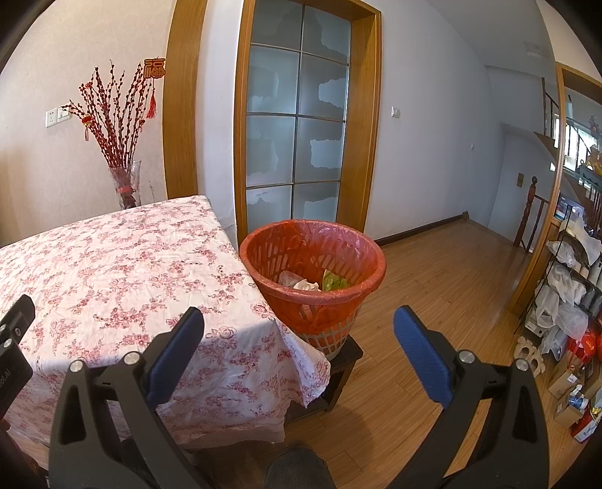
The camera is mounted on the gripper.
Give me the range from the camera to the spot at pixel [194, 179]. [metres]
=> That's 1.034 m.
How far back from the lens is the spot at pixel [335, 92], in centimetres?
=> The camera is 150.5 cm from the spot at pixel [335, 92].
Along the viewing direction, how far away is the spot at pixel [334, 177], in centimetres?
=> 186.8 cm from the camera.
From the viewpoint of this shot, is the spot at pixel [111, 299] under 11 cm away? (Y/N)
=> N
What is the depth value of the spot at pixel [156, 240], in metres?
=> Looks like 0.422 m.
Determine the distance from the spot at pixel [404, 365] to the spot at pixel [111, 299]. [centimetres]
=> I get 120.4 cm.
